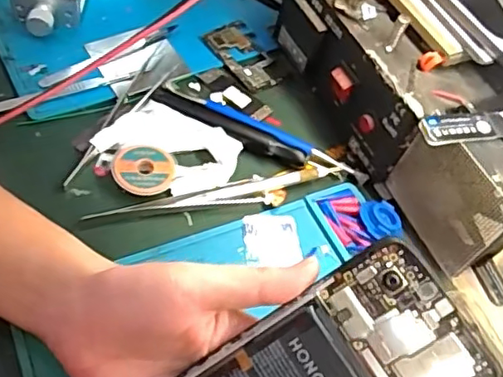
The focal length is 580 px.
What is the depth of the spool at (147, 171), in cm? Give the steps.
Opposite edges: (109, 170), (176, 170)
Actual span ≈ 4.6 cm
Span in pixels = 176 - 109 = 67 px
Distance from the camera = focal length * actual span / span in pixels = 580 * 4.6 / 67 = 39.8 cm
